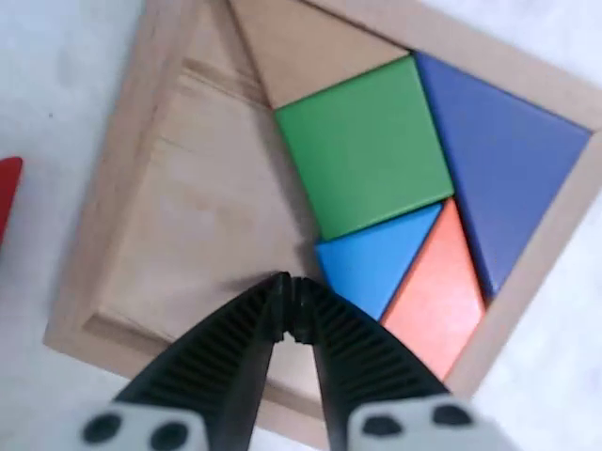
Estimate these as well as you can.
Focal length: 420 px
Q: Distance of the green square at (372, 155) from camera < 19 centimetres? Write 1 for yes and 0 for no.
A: 1
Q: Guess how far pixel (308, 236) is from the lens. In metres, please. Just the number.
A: 0.114
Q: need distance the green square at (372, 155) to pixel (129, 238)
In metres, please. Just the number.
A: 0.069
